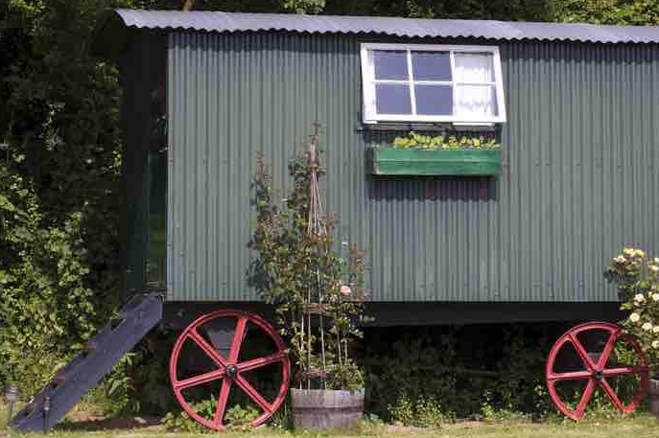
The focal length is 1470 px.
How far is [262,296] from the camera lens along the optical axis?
14711mm

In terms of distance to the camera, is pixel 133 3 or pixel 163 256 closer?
pixel 163 256

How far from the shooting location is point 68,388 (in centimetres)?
1451

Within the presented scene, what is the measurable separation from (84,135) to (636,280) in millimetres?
7556

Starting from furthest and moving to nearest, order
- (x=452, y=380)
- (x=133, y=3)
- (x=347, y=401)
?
(x=133, y=3) → (x=452, y=380) → (x=347, y=401)

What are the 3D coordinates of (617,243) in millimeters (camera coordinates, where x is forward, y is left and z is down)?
(15569, -3059, 265)

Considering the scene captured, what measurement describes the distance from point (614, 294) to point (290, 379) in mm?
3545

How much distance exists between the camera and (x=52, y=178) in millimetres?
18987

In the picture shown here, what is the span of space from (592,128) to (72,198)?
22.3 ft

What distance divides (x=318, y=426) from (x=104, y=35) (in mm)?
5434

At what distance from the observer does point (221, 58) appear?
1481 centimetres

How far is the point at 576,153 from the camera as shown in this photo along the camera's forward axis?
1556 centimetres

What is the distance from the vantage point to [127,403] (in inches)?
661

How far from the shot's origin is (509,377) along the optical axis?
17122 millimetres

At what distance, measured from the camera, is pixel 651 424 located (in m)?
14.9

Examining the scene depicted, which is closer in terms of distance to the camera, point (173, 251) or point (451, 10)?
point (173, 251)

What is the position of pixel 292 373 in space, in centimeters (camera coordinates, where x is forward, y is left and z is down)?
(1541, 39, 162)

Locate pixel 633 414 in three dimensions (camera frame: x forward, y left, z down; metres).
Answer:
(15.68, -3.25, 2.09)

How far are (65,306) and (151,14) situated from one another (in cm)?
489

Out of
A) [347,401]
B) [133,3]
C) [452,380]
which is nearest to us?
[347,401]

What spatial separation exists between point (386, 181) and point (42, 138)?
5.93 metres

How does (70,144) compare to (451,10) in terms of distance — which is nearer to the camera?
(70,144)

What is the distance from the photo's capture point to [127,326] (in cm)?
1454
